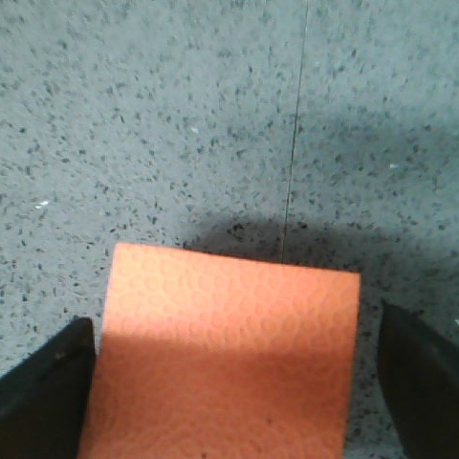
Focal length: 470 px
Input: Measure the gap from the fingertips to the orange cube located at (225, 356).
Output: 0.008 meters.
